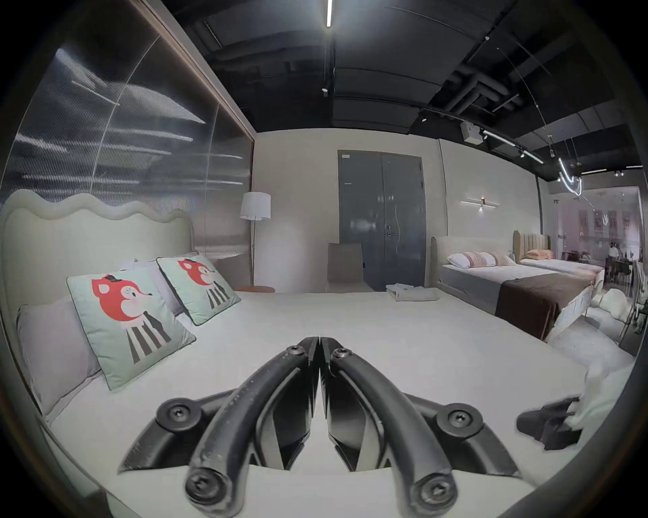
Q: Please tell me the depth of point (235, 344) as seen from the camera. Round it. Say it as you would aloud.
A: Sixty-two centimetres
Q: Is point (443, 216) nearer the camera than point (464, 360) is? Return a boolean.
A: False
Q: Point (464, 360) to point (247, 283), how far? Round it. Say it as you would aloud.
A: Two hundred sixty-seven centimetres
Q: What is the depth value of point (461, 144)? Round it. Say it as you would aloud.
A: Two hundred seventy-one centimetres
